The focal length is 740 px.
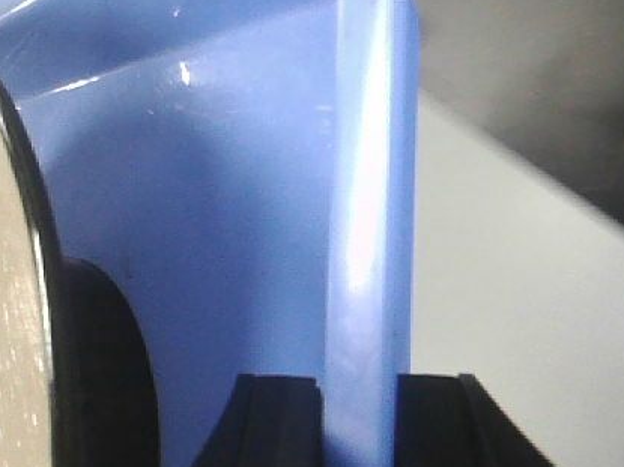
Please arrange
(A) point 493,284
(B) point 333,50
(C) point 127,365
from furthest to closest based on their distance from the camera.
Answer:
(A) point 493,284, (C) point 127,365, (B) point 333,50

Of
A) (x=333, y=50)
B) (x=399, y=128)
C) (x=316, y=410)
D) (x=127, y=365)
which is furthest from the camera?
(x=127, y=365)

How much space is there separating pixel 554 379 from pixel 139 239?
3.274ft

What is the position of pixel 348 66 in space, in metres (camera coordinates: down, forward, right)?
(-0.030, 0.134, 0.007)

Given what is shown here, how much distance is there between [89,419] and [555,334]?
100.7cm

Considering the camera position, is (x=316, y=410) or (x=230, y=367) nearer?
(x=316, y=410)

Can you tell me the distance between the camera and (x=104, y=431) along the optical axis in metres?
0.204

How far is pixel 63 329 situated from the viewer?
0.437ft

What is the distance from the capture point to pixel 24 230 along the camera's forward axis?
15.1cm

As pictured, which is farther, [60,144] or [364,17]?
[60,144]

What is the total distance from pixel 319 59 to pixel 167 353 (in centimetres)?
10.0

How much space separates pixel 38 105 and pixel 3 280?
10.2cm

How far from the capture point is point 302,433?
0.318 ft

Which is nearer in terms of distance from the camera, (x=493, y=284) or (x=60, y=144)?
(x=60, y=144)

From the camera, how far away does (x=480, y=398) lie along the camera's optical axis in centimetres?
10.3

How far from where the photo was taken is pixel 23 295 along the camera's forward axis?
0.184m

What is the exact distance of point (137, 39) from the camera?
220 mm

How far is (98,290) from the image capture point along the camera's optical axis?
24.1 cm

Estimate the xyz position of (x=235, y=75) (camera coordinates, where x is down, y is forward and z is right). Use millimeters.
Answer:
(-42, 202, -21)

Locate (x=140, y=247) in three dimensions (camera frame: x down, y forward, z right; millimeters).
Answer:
(4, 235, -53)

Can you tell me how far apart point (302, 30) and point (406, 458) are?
0.395 feet

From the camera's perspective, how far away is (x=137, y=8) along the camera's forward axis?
20.7cm

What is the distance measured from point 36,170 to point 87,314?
0.288 ft
